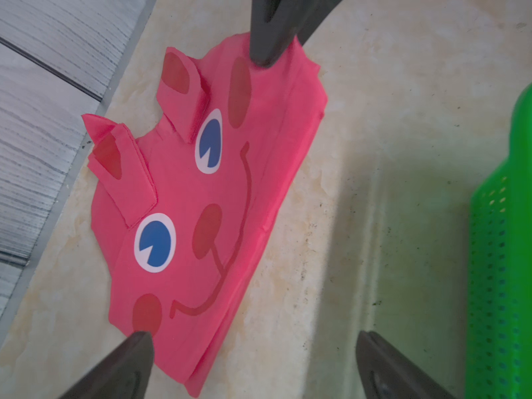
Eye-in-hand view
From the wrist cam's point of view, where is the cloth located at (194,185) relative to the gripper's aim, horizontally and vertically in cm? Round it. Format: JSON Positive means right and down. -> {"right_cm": -4, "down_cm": -2}
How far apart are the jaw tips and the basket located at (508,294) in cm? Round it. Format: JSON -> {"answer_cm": 16}
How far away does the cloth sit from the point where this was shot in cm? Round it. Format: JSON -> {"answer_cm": 19}
